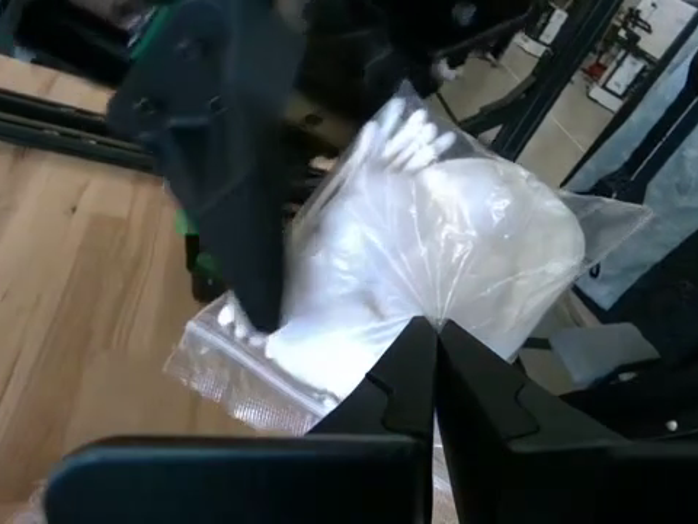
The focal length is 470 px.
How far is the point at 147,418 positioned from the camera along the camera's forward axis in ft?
1.23

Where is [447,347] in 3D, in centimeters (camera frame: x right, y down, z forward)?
(1.9, 1.6, 8.8)

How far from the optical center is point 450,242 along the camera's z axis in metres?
0.12

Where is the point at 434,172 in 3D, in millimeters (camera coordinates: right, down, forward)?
(22, -23, 119)

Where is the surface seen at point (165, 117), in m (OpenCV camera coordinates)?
(-0.051, -0.040, 0.135)

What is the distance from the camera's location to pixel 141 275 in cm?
47.0

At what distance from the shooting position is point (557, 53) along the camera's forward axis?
22.16 inches

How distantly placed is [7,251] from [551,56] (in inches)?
24.33

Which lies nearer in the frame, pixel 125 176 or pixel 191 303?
pixel 191 303

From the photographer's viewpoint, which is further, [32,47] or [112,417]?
[112,417]

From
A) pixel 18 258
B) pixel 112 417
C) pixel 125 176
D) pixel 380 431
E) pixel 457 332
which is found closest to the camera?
pixel 380 431

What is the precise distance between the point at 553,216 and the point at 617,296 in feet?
8.41

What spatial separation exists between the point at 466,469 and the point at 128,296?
0.43m

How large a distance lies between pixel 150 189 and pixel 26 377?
259 mm

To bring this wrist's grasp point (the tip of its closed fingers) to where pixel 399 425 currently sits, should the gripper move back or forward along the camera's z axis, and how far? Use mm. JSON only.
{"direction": "back", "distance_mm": 48}

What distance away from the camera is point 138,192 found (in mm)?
552

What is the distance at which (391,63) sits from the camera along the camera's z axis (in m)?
0.17

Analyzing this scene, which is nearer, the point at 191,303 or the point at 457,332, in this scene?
the point at 457,332

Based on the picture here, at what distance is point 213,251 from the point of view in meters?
0.13

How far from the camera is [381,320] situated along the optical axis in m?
0.12

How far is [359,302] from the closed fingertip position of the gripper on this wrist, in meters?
0.02

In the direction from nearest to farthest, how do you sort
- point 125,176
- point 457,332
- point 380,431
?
1. point 380,431
2. point 457,332
3. point 125,176

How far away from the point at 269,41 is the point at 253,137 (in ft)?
0.08

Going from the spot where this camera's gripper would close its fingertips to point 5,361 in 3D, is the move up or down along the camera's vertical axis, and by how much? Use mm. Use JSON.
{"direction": "down", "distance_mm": 54}

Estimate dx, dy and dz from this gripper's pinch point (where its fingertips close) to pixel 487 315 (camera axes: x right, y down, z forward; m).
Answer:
(0.016, -0.006, 0.010)

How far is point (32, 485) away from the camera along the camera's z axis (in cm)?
31.9

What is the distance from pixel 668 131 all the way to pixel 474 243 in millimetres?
771
